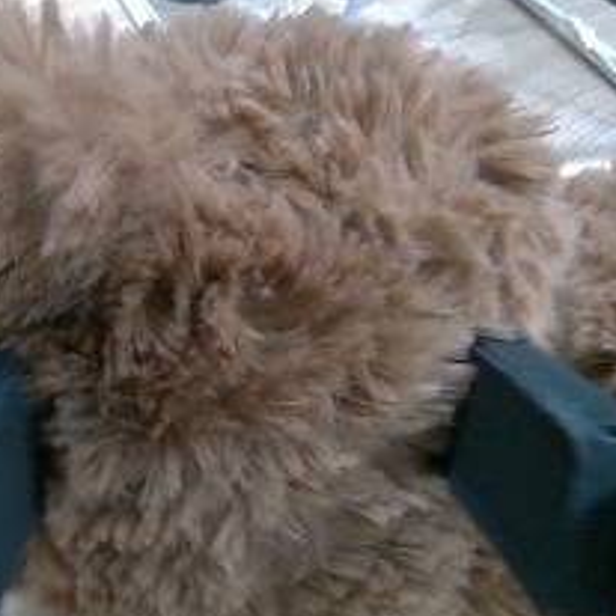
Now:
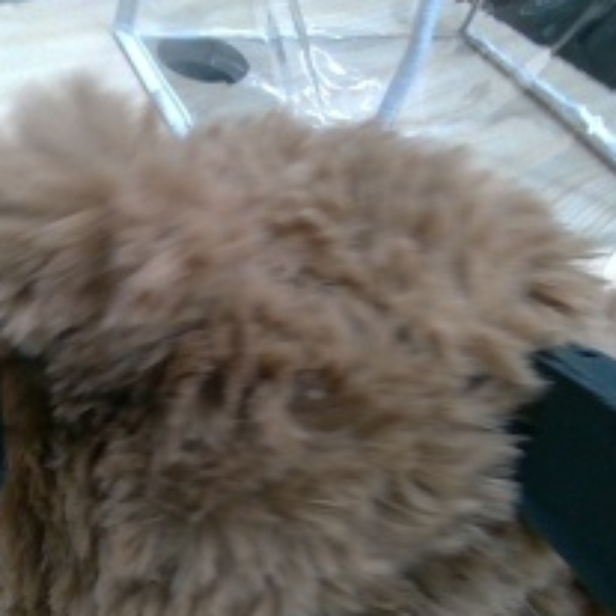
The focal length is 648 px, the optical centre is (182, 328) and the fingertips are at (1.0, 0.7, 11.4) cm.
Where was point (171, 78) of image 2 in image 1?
[153, 2]
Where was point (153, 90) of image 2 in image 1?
[135, 14]
